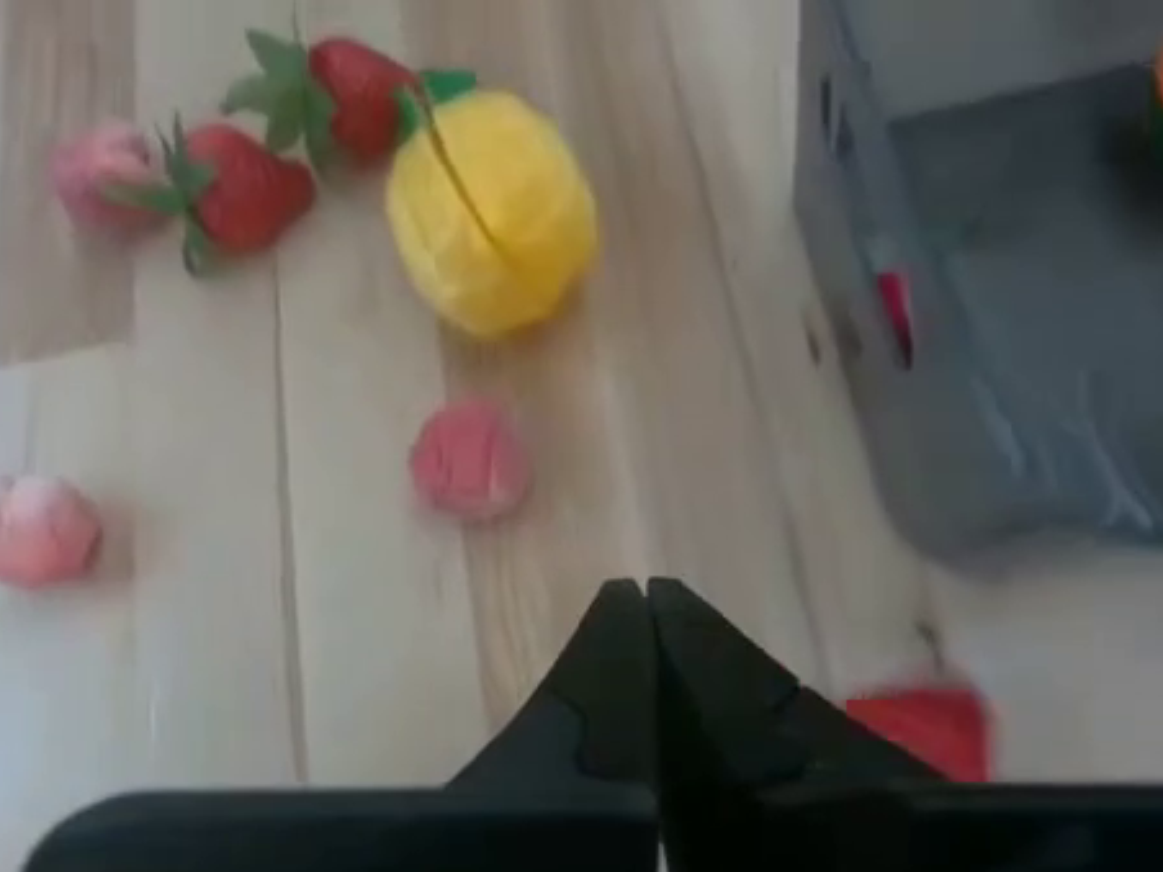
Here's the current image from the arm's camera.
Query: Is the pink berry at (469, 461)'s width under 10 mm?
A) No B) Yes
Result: A) No
